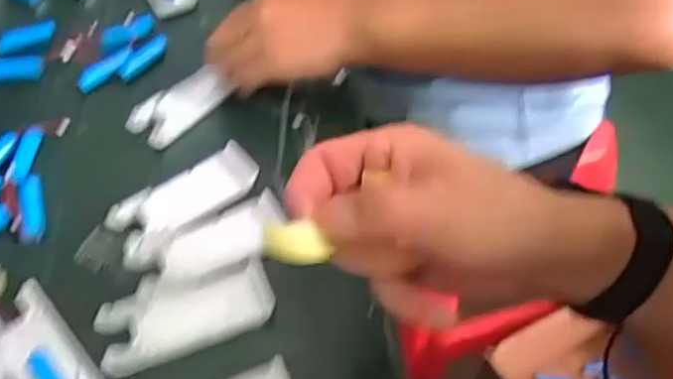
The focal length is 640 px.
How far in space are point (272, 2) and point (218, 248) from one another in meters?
0.191

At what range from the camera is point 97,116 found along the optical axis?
21.16 inches

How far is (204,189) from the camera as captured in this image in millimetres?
468

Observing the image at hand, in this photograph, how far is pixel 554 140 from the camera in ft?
2.281

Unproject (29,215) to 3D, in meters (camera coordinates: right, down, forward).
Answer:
(-0.221, 0.019, 0.443)

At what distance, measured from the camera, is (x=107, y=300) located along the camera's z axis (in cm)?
41.0

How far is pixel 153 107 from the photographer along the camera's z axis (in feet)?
1.699

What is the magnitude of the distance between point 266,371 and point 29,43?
40.3cm

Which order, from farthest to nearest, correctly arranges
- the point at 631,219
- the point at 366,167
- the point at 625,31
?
1. the point at 625,31
2. the point at 631,219
3. the point at 366,167

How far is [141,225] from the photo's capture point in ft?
1.452

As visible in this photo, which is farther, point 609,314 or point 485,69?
point 485,69

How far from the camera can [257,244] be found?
436 millimetres

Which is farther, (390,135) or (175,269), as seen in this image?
(175,269)

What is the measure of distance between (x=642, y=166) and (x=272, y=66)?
142.2cm

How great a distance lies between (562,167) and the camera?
0.752 meters

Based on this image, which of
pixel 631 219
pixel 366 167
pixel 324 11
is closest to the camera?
pixel 366 167

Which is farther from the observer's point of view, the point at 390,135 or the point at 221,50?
the point at 221,50

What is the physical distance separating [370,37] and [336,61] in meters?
0.031

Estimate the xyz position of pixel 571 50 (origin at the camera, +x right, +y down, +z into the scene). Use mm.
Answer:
(149, -91, 431)

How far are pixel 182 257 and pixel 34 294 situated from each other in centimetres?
9.8

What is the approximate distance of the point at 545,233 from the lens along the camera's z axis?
299 millimetres

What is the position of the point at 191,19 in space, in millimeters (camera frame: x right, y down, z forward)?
(-148, -172, 627)
